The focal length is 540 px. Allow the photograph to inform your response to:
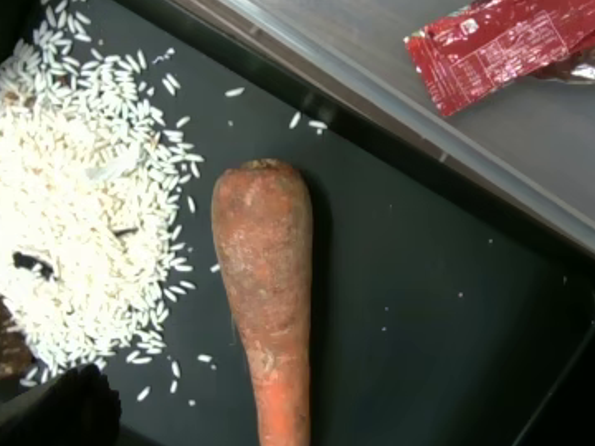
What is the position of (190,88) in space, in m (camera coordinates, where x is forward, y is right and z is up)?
(0.206, -0.039, 0.050)

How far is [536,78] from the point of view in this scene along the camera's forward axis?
17.5cm

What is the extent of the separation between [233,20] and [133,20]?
0.122 ft

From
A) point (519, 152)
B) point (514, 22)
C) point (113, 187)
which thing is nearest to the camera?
point (514, 22)

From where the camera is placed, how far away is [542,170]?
0.19 m

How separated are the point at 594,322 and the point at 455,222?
0.07 m

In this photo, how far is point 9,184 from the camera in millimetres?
217

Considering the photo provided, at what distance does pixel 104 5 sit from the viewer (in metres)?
0.20

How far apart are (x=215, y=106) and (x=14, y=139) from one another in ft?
0.25

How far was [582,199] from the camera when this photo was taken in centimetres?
19.3

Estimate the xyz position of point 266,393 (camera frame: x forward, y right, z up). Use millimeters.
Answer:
(203, -10, -63)

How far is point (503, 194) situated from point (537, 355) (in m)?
0.07

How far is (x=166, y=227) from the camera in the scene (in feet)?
0.70

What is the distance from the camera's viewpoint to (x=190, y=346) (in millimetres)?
224

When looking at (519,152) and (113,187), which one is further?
(113,187)

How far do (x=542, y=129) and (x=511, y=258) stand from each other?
0.05 m

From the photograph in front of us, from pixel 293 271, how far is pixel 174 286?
0.06 m

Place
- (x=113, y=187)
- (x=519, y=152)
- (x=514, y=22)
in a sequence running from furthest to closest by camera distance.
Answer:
1. (x=113, y=187)
2. (x=519, y=152)
3. (x=514, y=22)

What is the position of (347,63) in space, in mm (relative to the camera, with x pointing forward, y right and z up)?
(196, 19, 59)

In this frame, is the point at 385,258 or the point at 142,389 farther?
the point at 142,389

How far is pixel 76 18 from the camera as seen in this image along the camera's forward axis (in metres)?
0.21

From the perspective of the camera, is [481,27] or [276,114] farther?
[276,114]

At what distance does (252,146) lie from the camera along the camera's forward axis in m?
0.21
